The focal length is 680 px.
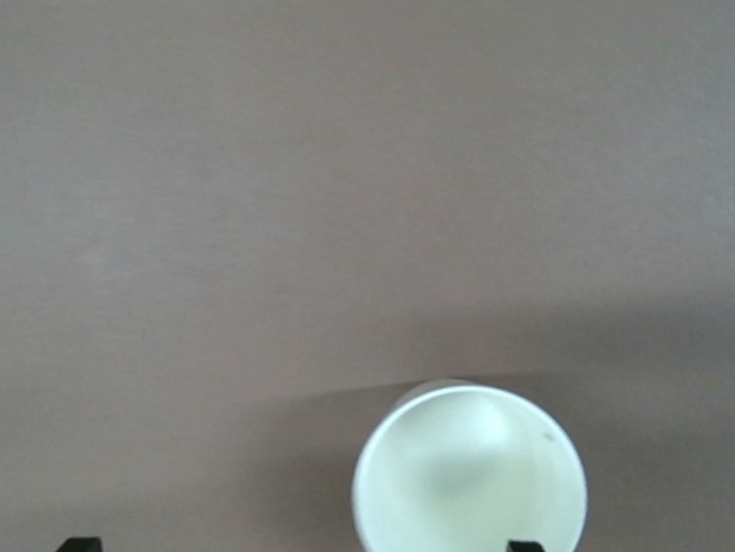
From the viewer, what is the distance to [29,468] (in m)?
0.30

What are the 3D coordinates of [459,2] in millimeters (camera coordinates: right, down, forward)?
(40, -119, 306)

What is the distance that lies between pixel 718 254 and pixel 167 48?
261mm

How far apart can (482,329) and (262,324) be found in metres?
0.10

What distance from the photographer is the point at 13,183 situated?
11.86 inches

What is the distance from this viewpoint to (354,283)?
0.30 metres

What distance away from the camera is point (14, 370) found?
30.1 cm

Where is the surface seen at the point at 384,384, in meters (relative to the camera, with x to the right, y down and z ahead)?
(0.007, 0.049, 0.305)

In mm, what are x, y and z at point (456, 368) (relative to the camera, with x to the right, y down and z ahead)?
(40, 42, 306)

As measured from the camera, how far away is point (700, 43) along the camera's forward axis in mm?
309

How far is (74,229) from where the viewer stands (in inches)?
11.88

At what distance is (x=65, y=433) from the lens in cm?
30.1

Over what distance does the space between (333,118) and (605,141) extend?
0.12 meters

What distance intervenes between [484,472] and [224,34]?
22.5 centimetres

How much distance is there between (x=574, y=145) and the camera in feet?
1.01

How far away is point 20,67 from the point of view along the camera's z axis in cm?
30.2

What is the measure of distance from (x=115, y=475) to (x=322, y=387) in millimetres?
103
